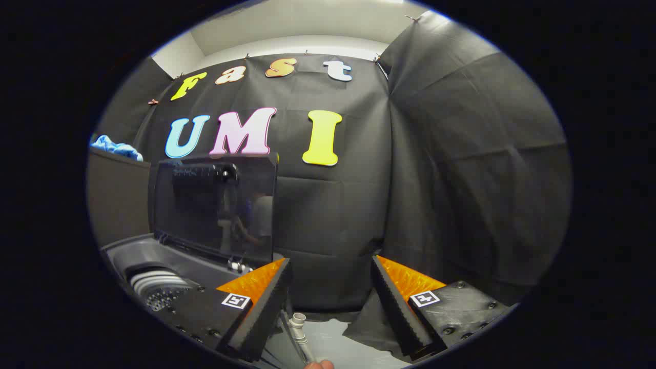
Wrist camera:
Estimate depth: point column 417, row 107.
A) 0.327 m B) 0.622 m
B
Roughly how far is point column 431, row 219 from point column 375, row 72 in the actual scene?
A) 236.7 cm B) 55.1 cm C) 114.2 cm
C
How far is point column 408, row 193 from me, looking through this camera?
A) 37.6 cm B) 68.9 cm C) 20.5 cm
B
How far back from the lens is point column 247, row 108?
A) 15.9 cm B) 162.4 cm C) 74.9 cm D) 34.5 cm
C
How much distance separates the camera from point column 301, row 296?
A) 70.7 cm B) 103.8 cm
A
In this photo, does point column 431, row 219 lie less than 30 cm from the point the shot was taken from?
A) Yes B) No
B
